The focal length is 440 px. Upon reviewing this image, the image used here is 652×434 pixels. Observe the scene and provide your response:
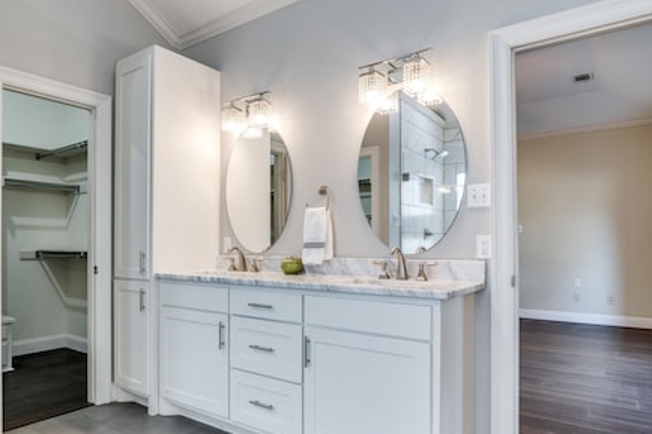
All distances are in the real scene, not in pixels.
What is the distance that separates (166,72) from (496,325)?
2490mm

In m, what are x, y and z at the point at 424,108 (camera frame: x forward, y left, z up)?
(2.53, -0.52, 0.58)

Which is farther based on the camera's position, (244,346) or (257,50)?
(257,50)

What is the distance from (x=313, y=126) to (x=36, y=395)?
8.93 ft

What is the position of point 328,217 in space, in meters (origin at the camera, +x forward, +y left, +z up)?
(2.76, 0.00, -0.01)

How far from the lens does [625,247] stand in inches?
235

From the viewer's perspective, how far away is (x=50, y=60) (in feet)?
9.09

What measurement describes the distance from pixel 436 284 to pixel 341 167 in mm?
991

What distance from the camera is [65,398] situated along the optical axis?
2911mm

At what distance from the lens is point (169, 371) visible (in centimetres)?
264

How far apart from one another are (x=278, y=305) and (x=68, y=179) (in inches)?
130

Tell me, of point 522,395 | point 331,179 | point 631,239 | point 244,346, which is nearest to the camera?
point 244,346

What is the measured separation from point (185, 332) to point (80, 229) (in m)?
2.52

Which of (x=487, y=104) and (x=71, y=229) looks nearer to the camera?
(x=487, y=104)

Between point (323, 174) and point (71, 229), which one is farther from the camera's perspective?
point (71, 229)

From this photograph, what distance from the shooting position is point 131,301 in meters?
2.90

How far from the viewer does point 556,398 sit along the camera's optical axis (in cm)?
326

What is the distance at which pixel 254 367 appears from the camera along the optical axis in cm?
225

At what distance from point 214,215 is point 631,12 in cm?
254

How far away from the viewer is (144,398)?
9.33ft

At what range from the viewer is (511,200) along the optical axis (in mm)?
2281

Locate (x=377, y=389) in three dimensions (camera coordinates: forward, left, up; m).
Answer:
(1.89, -0.22, -0.74)

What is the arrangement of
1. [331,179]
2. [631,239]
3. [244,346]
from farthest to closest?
[631,239] > [331,179] > [244,346]
